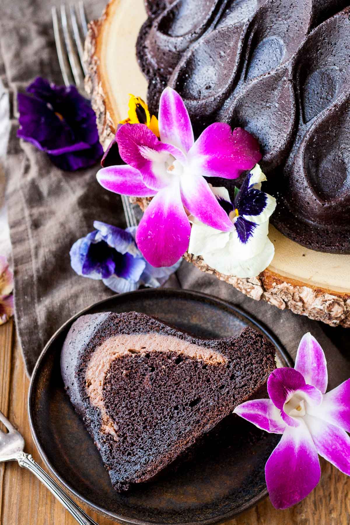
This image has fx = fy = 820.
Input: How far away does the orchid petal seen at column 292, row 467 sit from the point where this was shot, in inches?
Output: about 15.0 in
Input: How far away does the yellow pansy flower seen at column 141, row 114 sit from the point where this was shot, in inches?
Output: about 16.3 in
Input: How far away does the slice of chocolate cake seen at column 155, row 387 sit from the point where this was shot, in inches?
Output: about 16.0 in
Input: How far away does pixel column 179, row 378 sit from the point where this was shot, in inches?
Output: about 16.1 in
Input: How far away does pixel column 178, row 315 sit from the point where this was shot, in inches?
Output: about 17.4 in
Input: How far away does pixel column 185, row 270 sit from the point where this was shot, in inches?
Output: about 19.0 in
